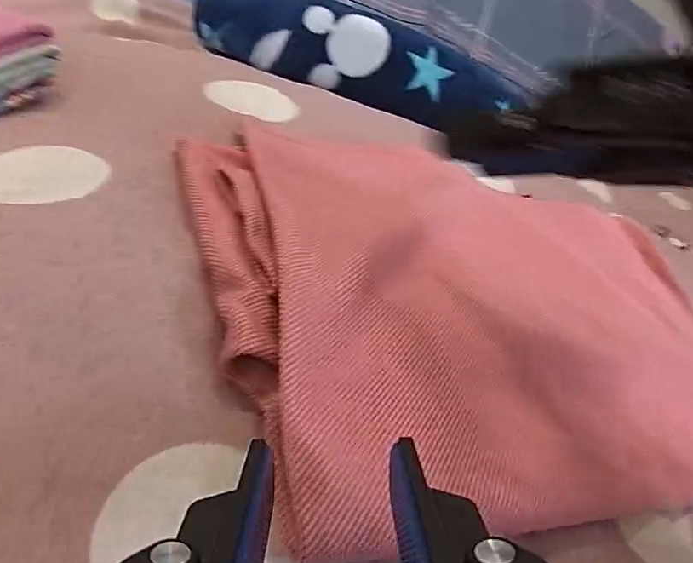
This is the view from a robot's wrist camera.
Taking the surface at x=111, y=342 as the reference, the surface at x=531, y=288 is farther away by 4 inches.
Measured from the camera, the surface at x=131, y=461 is 5 inches away.
The vector from the surface at x=171, y=169 to the surface at x=21, y=512 has a length of 7 inches.
